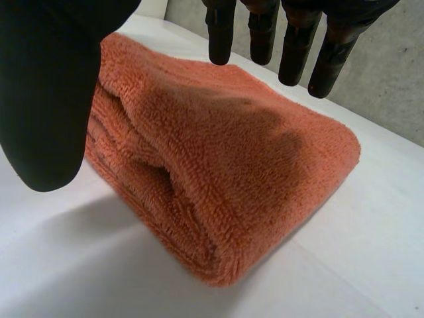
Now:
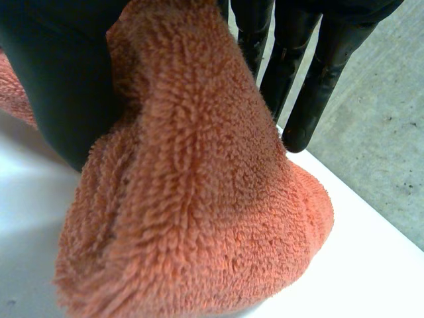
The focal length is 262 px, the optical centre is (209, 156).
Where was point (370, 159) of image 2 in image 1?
[392, 94]
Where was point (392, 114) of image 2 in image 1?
[406, 44]
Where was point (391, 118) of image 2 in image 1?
[406, 49]
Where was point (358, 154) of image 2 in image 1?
[379, 91]
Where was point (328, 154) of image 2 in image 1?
[350, 99]
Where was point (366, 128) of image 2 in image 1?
[383, 65]
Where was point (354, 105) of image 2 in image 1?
[366, 46]
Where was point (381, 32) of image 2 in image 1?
out of view
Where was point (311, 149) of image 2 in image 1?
[332, 98]
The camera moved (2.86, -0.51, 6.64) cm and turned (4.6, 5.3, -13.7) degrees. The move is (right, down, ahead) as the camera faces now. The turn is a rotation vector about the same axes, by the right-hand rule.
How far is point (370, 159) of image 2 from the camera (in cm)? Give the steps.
In image 1: (392, 94)
Lens distortion: small
With the camera's turn undone = (392, 94) rotated by (-4.6, -5.3, 13.7) degrees = (363, 158)
Disparity in x = 363 − 370 = -7 px, too small to triangulate
Depth by eye ≈ 53.1 cm
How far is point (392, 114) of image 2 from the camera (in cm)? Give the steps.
In image 1: (406, 44)
Lens distortion: small
With the camera's turn undone = (406, 44) rotated by (-4.6, -5.3, 13.7) degrees = (383, 116)
Disparity in x = 383 − 392 = -9 px, too small to triangulate
Depth by eye ≈ 50.6 cm
